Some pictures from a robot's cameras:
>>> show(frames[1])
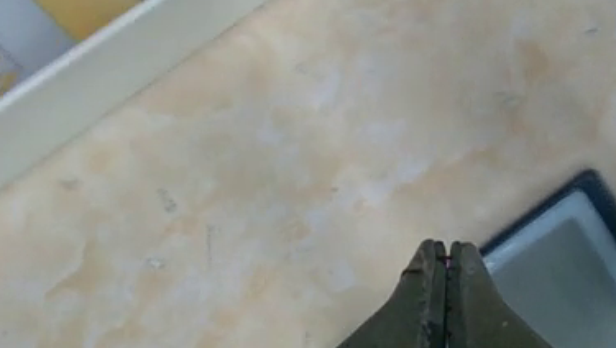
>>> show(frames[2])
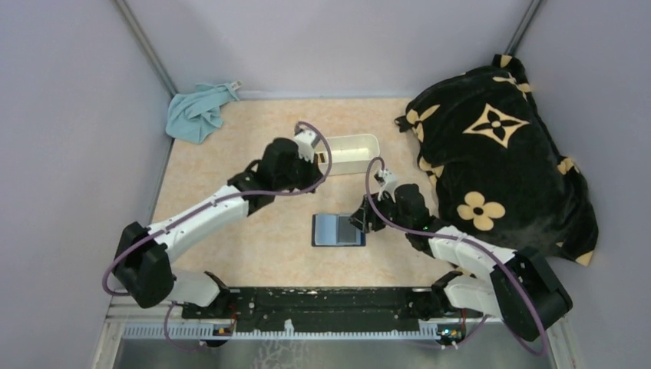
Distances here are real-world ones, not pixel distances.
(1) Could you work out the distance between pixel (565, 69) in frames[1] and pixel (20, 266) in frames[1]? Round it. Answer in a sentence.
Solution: The distance from pixel (565, 69) in frames[1] to pixel (20, 266) in frames[1] is 0.25 m.
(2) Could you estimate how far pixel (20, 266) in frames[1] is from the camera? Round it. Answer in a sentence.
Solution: Measured from the camera, pixel (20, 266) in frames[1] is 0.30 m away.
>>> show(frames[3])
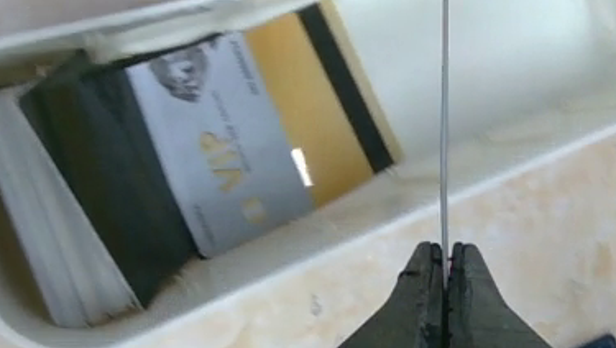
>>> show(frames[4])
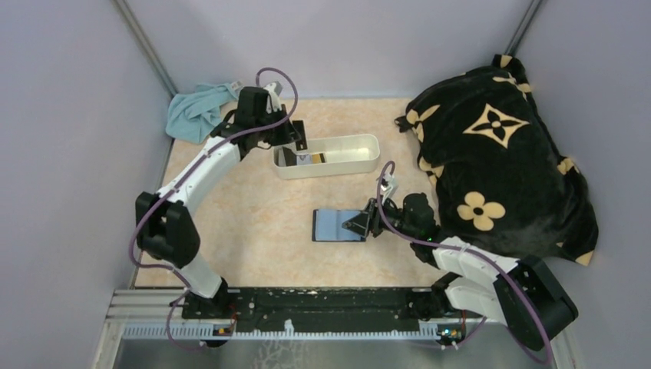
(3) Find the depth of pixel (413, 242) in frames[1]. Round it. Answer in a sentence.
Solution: The distance between the camera and pixel (413, 242) in frames[1] comes out to 0.31 m.
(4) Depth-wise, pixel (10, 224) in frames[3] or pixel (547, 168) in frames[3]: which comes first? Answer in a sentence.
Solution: Of pixel (547, 168) in frames[3] and pixel (10, 224) in frames[3], the one nearer the lens is pixel (10, 224) in frames[3].
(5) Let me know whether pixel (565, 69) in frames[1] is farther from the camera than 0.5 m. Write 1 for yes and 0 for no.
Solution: 0
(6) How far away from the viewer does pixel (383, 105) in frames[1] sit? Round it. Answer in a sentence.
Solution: The camera sees pixel (383, 105) in frames[1] at a depth of 0.32 m.
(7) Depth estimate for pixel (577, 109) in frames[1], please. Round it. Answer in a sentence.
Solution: The distance between the lens and pixel (577, 109) in frames[1] is 0.32 m.
